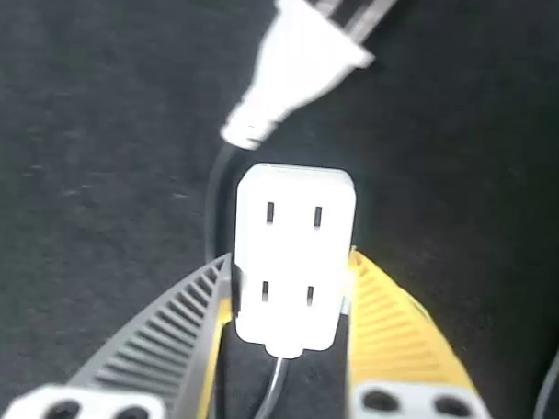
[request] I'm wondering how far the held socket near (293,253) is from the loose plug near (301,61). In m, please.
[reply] 0.048
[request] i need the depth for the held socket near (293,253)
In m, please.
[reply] 0.111
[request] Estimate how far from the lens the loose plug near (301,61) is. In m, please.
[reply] 0.100
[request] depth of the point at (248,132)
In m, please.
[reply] 0.112
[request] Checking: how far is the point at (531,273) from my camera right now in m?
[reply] 0.124
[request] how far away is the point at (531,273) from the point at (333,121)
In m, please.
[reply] 0.073
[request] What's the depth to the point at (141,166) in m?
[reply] 0.116
